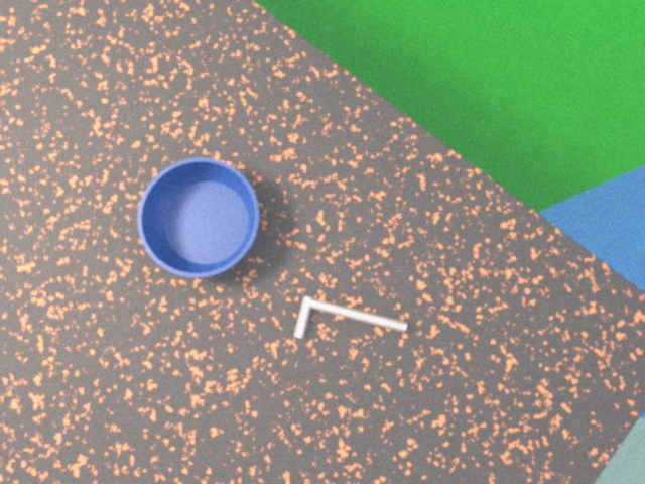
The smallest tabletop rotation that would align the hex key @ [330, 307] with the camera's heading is 72 degrees.
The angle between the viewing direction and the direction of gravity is 8 degrees.
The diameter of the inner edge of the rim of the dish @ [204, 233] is 3.6 inches.
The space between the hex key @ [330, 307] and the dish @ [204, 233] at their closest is 2.4 inches.
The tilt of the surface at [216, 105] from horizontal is 0 degrees.
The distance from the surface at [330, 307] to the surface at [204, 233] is 4.9 inches.
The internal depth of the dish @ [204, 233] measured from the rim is 1.0 inches.
